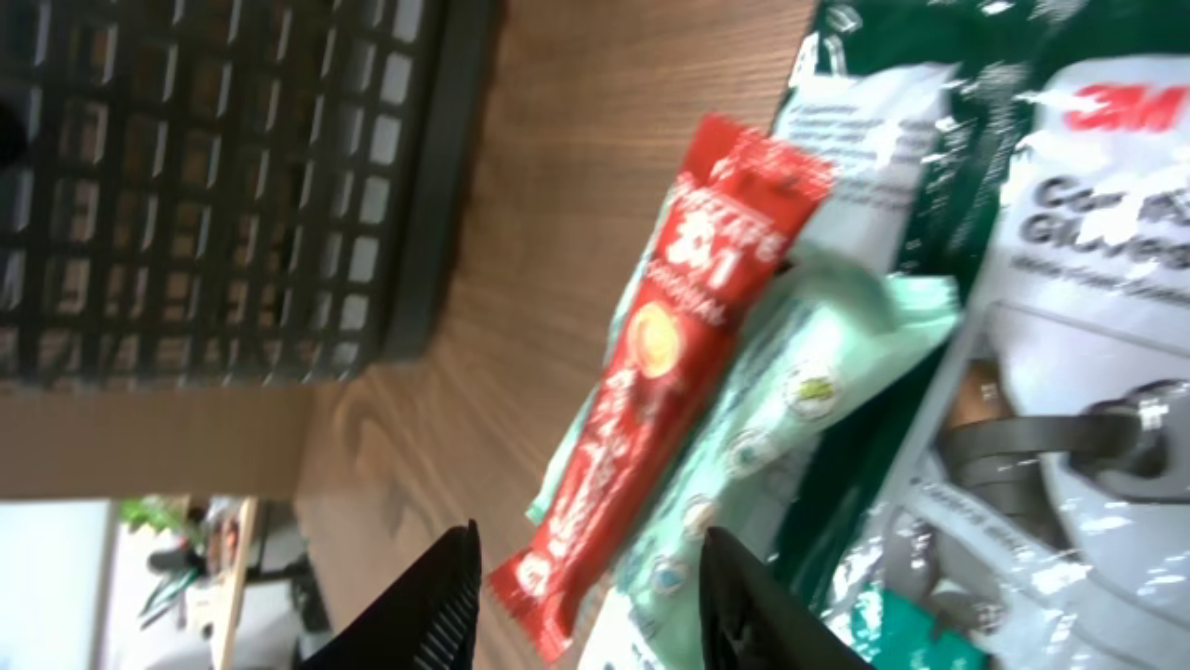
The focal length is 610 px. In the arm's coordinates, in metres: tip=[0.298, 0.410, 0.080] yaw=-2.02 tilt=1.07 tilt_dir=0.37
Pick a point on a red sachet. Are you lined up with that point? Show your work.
Red sachet: pixel (750, 187)
Going straight down, the gripper lands at: (851, 529)
Error right in the picture ≈ 0.008 m, after correcting for the viewing angle (in raw pixels, the point is left of the landing spot)
Error up in the picture ≈ 0.071 m
Picture right, in the arm's axes = (cos(yaw), sin(yaw)) = (cos(-2.02), sin(-2.02)) = (-0.434, -0.901)
Picture up, in the arm's axes = (-sin(yaw), cos(yaw)) = (0.901, -0.434)
Move = error right · picture right + error up · picture up = 0.008 · (-0.434, -0.901) + 0.071 · (0.901, -0.434) = (0.060, -0.038) m
Goal = tip + move = (0.298, 0.410) + (0.060, -0.038) = (0.358, 0.372) m
Length of the move = √(0.060² + (-0.038)²) = 0.071 m
Lined up (within 0.02 m)? 0.071 ≥ 0.02, so no
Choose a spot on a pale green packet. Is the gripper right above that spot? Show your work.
Pale green packet: pixel (848, 326)
Going straight down, the gripper lands at: (851, 529)
Error right in the picture ≈ 0.016 m
Error up in the picture ≈ 0.042 m
Picture right, in the arm's axes = (cos(yaw), sin(yaw)) = (cos(-2.02), sin(-2.02)) = (-0.434, -0.901)
Picture up, in the arm's axes = (-sin(yaw), cos(yaw)) = (0.901, -0.434)
Move = error right · picture right + error up · picture up = 0.016 · (-0.434, -0.901) + 0.042 · (0.901, -0.434) = (0.031, -0.033) m
Goal = tip + move = (0.298, 0.410) + (0.031, -0.033) = (0.329, 0.377) m
Length of the move = √(0.031² + (-0.033)²) = 0.045 m
Lined up (within 0.02 m)? 0.045 ≥ 0.02, so no
